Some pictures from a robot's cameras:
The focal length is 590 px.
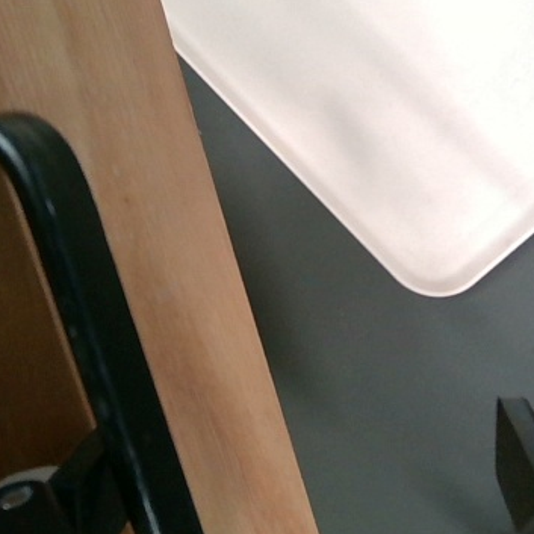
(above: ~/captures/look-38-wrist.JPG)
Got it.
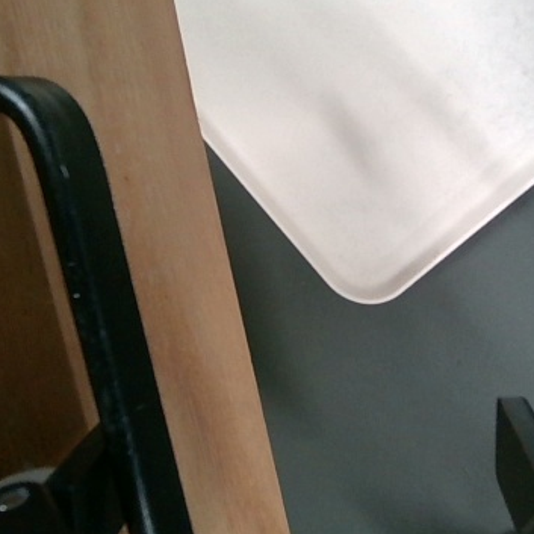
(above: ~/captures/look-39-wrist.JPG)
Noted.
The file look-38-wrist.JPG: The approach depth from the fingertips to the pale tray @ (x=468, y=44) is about 193mm.
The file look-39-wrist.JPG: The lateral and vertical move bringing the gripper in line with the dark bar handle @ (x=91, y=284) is 41mm to the left and 44mm up.
